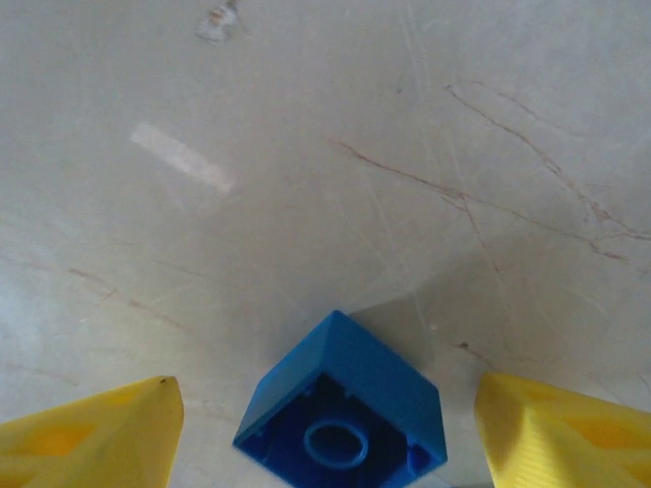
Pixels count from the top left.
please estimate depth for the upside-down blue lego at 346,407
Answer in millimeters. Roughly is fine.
81 millimeters
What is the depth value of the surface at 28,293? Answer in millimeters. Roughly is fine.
108 millimeters
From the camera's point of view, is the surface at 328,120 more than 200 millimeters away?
no
